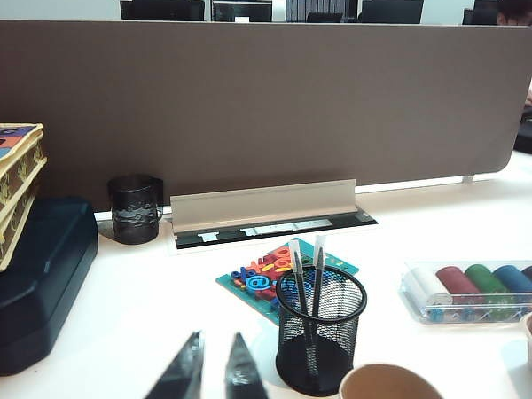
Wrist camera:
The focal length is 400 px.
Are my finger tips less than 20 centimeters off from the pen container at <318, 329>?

no

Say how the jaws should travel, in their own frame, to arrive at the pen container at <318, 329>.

right: 6.5 centimeters; down: 21.5 centimeters; forward: 19.7 centimeters

